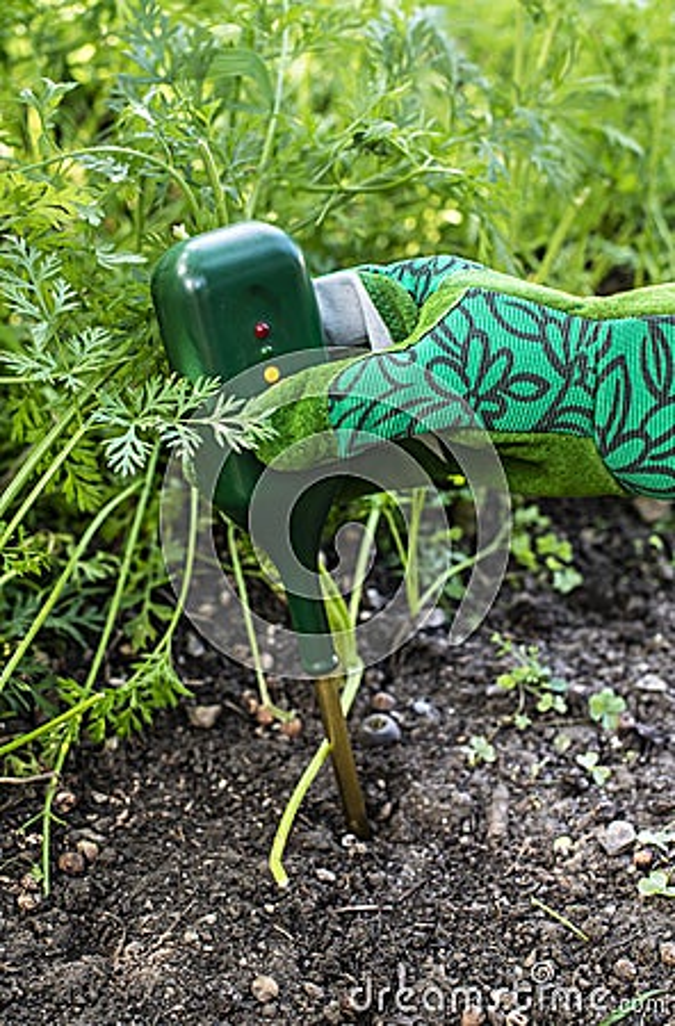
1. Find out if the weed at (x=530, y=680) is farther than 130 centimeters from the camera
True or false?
False
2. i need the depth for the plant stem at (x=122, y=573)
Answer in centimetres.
92.9 centimeters
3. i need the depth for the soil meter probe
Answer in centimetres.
81.9 centimeters
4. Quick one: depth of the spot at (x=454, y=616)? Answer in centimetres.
105.2 centimeters
